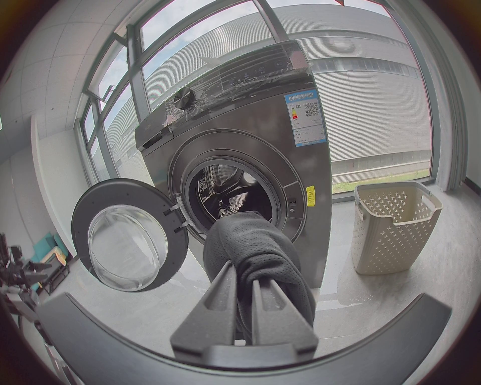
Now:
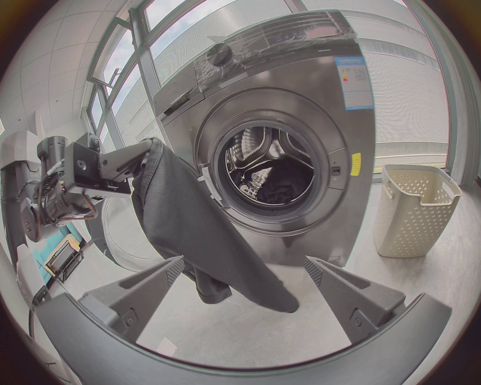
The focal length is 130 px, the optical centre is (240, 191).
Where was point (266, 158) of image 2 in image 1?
[241, 184]
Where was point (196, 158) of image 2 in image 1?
[171, 187]
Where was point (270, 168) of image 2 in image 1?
[246, 193]
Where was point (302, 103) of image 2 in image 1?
[254, 143]
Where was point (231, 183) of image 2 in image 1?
[204, 210]
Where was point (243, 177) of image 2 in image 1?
[221, 201]
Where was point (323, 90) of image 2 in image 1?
[273, 130]
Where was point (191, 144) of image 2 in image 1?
[166, 176]
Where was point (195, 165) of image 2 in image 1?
[170, 194]
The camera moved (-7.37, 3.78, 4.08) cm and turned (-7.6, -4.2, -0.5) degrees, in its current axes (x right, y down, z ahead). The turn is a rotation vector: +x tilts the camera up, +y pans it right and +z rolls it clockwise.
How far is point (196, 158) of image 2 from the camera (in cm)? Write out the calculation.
In image 1: (171, 187)
Lens distortion: too large to triangulate
Estimated depth ≈ 40.9 cm
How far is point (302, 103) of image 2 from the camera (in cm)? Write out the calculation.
In image 1: (254, 143)
Lens distortion: too large to triangulate
Estimated depth ≈ 22.0 cm
